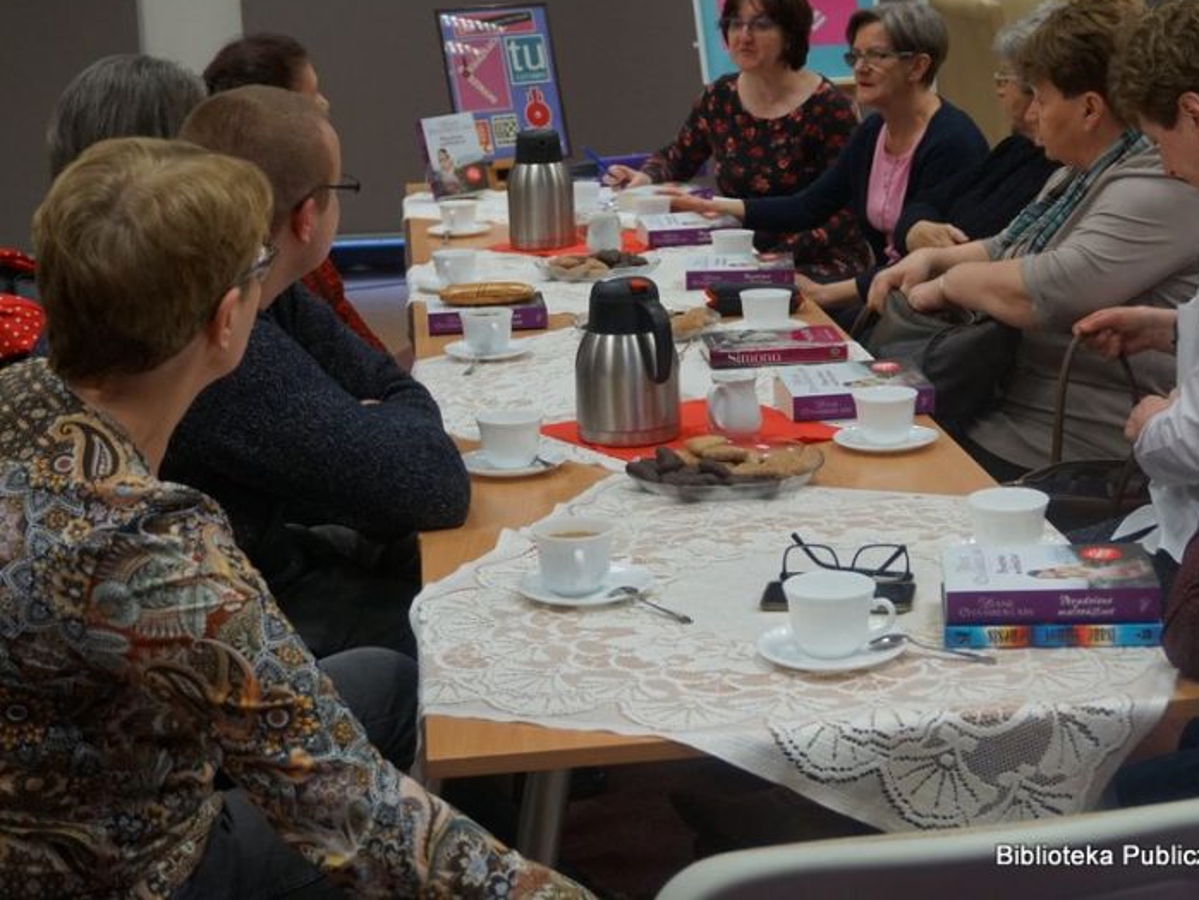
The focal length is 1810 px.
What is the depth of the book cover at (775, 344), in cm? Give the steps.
Edge pixels: (706, 351), (849, 343)
True size ≈ 22.2 cm
Size in the image = √((849 − 706)² + (351 − 343)²) = 143 px
Distance = focal length × true size / size in the image = 1810 × 22.2 / 143 = 281.0 cm
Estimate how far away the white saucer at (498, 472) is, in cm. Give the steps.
Edge pixels: (462, 458), (563, 462)
True size ≈ 12.5 cm
Size in the image = √((563 − 462)² + (462 − 458)²) = 101 px
Distance = focal length × true size / size in the image = 1810 × 12.5 / 101 = 224.0 cm
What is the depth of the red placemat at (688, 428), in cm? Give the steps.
Edge pixels: (577, 446), (828, 424)
True size ≈ 34.0 cm
Size in the image = √((828 − 577)² + (446 − 424)²) = 252 px
Distance = focal length × true size / size in the image = 1810 × 34.0 / 252 = 244.2 cm
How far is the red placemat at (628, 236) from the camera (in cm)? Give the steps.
Edge pixels: (484, 246), (645, 240)
True size ≈ 36.9 cm
Size in the image = √((645 − 484)² + (246 − 240)²) = 161 px
Distance = focal length × true size / size in the image = 1810 × 36.9 / 161 = 414.8 cm
